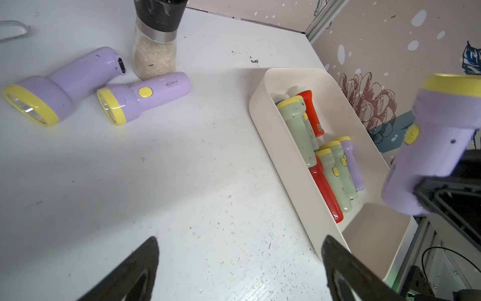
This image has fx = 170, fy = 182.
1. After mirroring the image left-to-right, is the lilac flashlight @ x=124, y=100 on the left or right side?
Right
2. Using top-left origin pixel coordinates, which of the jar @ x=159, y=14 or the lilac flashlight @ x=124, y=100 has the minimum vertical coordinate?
The jar
